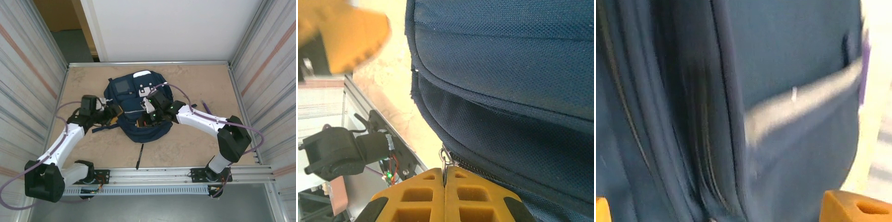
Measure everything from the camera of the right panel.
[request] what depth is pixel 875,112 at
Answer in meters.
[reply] 0.713
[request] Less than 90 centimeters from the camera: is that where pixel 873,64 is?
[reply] yes
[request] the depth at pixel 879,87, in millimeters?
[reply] 702
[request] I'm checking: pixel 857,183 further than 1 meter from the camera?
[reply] no
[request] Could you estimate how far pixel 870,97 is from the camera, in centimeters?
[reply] 67.2
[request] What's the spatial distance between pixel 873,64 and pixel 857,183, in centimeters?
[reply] 22.1
